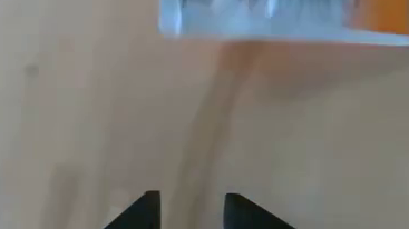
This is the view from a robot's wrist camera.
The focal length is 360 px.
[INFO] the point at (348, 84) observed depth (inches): 5.0
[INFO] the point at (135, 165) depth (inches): 4.6
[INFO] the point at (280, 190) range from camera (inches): 4.8
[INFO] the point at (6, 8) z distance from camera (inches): 4.7
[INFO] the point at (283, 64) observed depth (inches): 4.9
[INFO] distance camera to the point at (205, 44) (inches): 4.9
